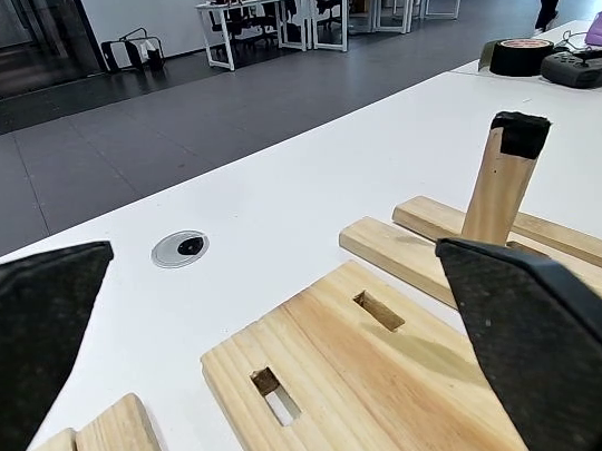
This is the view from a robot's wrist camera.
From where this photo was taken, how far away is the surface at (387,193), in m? 0.427
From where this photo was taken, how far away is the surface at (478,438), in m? 0.164
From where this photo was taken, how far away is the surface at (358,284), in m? 0.260
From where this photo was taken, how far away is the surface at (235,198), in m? 0.447
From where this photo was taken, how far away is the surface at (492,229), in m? 0.248
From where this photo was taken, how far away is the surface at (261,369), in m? 0.208
